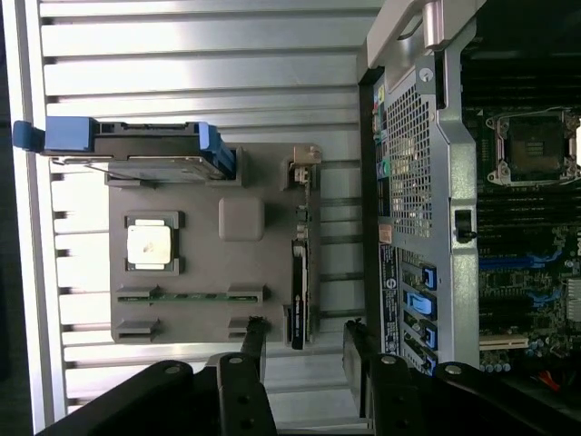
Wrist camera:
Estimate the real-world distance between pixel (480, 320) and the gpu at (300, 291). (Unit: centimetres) Around 20.6 centimetres.
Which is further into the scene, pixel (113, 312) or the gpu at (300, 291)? Pixel (113, 312).
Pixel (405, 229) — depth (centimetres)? Around 29.3 centimetres.
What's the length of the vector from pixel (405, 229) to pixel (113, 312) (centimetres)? Around 30.1 centimetres.
